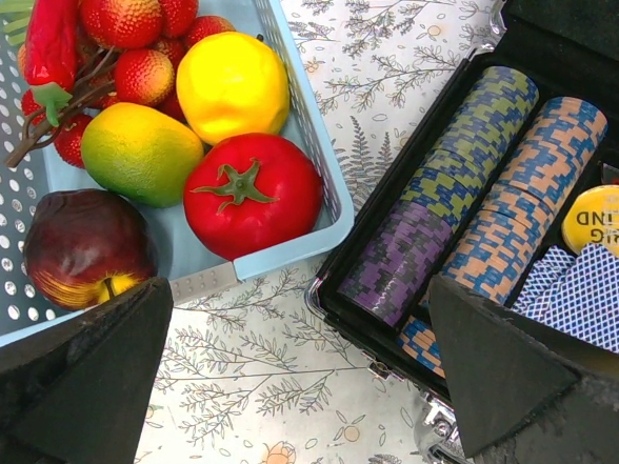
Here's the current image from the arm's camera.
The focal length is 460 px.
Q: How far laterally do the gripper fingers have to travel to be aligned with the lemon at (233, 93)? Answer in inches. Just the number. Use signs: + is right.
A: -1.5
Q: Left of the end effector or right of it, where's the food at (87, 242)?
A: left
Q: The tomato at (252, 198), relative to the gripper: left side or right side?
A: left
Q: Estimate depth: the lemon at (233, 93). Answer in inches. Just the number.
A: 10.5
